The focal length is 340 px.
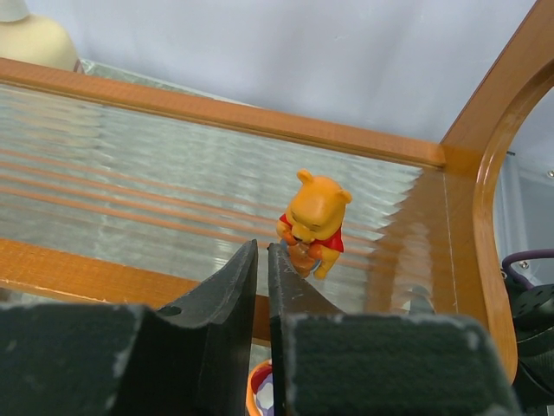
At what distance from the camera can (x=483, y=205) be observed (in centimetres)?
16.8

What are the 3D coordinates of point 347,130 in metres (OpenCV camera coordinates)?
(0.046, -0.051, 0.217)

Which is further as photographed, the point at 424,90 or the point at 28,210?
the point at 424,90

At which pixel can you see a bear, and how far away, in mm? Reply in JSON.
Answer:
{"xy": [317, 215], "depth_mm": 131}

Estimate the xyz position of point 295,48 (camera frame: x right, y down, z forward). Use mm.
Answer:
(26, -208, 433)

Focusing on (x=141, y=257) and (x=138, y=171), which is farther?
(x=138, y=171)

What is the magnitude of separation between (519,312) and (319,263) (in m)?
0.168

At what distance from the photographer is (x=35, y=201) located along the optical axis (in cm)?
34.7

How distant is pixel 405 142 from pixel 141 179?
0.927ft

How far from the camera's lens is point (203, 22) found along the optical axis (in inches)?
17.44

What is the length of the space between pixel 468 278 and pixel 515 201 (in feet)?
1.058

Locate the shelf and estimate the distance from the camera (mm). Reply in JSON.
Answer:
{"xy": [216, 113], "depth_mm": 216}

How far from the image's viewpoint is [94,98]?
0.718 ft

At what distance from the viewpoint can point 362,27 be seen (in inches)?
15.54

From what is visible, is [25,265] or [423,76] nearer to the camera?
[25,265]

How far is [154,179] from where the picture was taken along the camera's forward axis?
37.8 centimetres

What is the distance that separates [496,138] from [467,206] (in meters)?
0.036

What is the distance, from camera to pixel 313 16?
0.400 m

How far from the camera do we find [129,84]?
0.223 m
